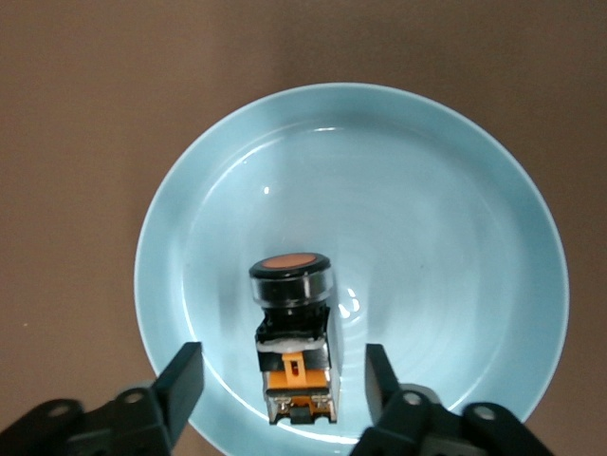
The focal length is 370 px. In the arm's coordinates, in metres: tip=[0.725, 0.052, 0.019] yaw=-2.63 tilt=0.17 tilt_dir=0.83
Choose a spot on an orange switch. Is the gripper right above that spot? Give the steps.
Orange switch: pixel (292, 332)
Where the gripper would land: (283, 371)
Gap right in the image ≈ 0.008 m
Gap up in the image ≈ 0.027 m
Image right, in the arm's axes = (cos(yaw), sin(yaw)) = (cos(-2.63), sin(-2.63)) = (-0.872, -0.490)
Image up, in the arm's axes = (-sin(yaw), cos(yaw)) = (0.490, -0.872)
Move = gap right * image right + gap up * image up = 0.008 * (-0.872, -0.490) + 0.027 * (0.490, -0.872) = (0.006, -0.027) m
Goal = tip + move = (0.725, 0.052) + (0.006, -0.027) = (0.731, 0.025) m
Length of the move = sqrt(0.006^2 + (-0.027)^2) = 0.028 m
Lined up (within 0.02 m)? 0.028 >= 0.02, so no
